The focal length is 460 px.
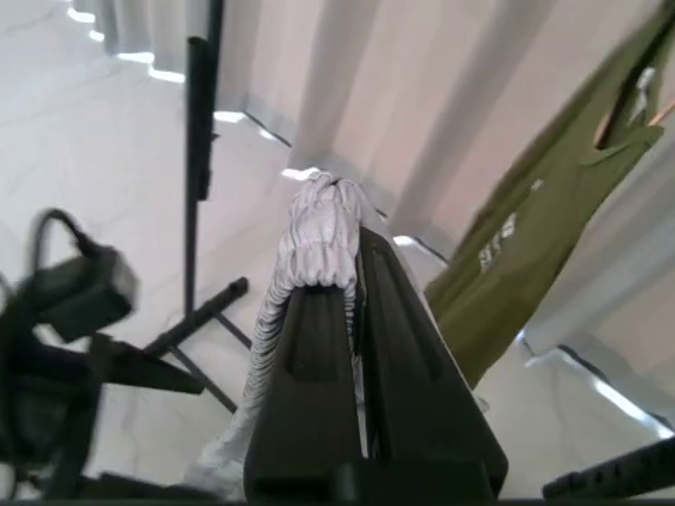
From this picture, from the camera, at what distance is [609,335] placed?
1270 mm

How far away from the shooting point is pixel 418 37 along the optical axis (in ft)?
3.889

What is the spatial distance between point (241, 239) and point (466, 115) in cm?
71.1

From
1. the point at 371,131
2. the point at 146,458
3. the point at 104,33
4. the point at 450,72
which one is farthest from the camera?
the point at 104,33

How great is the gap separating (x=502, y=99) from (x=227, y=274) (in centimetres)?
84.8

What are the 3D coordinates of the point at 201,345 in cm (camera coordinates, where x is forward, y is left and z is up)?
(111.2, 33.9, -22.9)

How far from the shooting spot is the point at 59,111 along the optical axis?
149.4 centimetres

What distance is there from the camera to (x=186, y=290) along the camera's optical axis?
990 mm

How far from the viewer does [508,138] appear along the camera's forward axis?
3.882ft

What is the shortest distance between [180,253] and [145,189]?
275 mm

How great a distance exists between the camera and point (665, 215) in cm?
101.3

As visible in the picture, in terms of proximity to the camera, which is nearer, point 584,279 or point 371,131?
point 584,279

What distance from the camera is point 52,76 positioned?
1599 millimetres

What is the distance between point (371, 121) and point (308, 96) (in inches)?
8.23

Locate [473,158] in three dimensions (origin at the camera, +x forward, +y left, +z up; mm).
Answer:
(1272, -368, 260)

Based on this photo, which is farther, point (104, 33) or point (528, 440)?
point (104, 33)

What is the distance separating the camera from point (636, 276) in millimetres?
1071

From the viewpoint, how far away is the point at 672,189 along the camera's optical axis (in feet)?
3.264

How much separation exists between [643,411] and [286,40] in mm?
1529

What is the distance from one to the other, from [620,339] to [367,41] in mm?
1064

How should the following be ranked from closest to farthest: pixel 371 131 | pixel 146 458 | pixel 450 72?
pixel 146 458, pixel 450 72, pixel 371 131

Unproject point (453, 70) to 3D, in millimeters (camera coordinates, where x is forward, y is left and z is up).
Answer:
(1173, -291, 462)

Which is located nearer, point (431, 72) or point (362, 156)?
point (431, 72)
